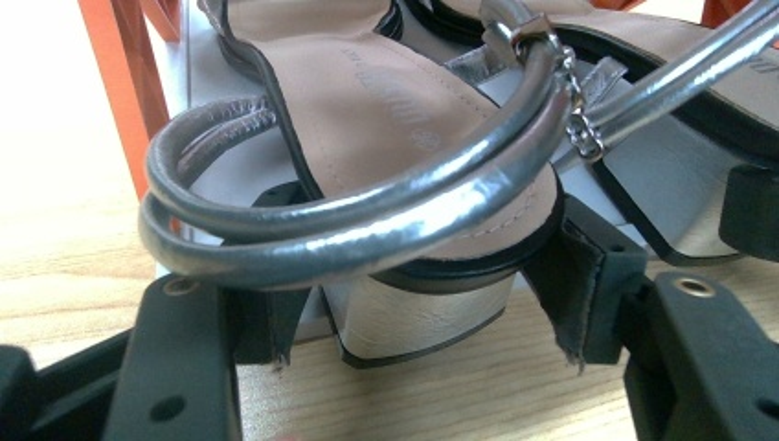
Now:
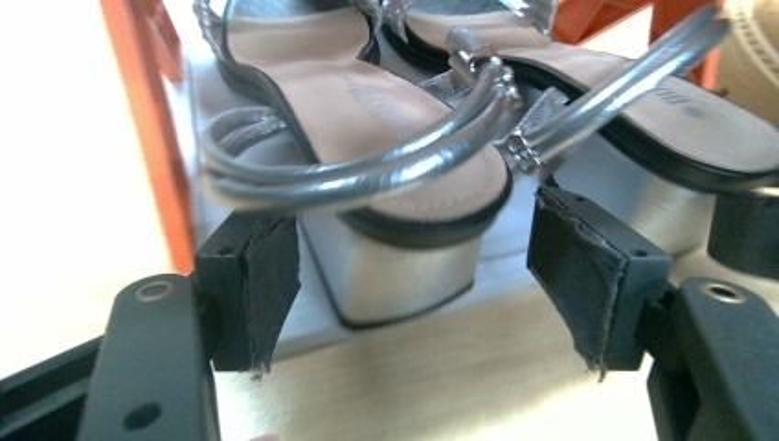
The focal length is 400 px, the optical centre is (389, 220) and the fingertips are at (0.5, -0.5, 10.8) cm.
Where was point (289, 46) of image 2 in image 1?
[295, 16]
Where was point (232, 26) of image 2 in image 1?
out of view
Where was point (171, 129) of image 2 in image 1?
[159, 95]
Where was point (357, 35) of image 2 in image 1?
[376, 2]
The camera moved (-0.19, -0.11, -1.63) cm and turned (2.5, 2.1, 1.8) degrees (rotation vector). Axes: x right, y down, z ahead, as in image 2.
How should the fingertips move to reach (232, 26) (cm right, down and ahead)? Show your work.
Match in image 1: out of view, so can't triangulate
Depth by eye ≈ 20.4 cm
Right of the camera = (x - centre x) * depth / focal length = (232 - 389) * 20.4 / 400 = -8.0 cm
Down from the camera = (y - centre y) * depth / focal length = (26 - 220) * 20.4 / 400 = -9.9 cm
Offset = (right, down, depth) - fingertips = (-8.0, -9.9, 20.4) - (0.5, -0.5, 10.8) = (-8.5, -9.4, 9.6) cm
Between the fingers? no
